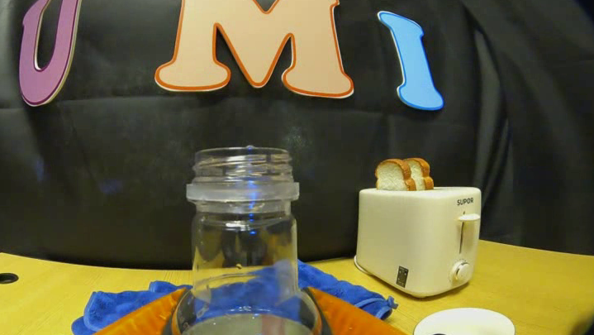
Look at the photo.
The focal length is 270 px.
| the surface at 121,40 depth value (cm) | 34 |
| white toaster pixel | 418,238 |
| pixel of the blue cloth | 107,307 |
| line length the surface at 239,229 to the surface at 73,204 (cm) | 47 |
